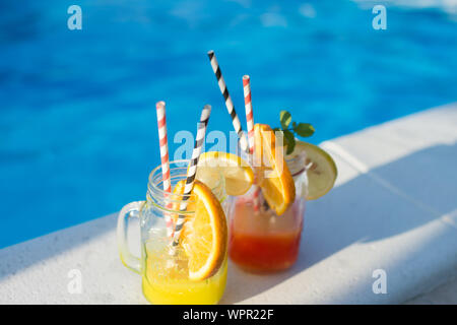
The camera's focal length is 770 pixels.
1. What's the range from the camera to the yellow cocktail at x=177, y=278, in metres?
approx. 0.709m
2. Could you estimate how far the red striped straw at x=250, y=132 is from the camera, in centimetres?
approx. 72.6cm
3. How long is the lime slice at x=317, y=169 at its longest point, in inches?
approx. 2.2in
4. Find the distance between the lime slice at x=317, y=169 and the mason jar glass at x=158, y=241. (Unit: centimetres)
approx. 18.1cm
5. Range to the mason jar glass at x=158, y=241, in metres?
approx. 0.717m
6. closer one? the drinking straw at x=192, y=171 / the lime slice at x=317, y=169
the drinking straw
